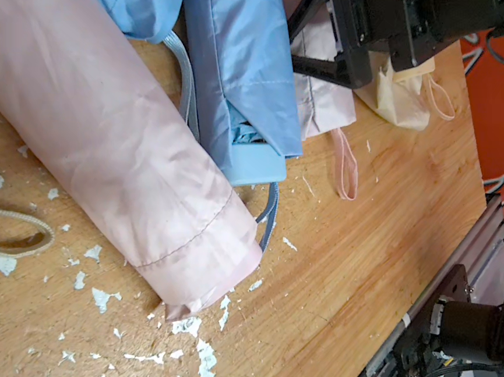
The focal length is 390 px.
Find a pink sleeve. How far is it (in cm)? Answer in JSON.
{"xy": [45, 52], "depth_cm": 15.2}
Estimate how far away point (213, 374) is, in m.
0.26
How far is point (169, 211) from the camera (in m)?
0.19
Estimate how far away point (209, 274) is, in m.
0.20
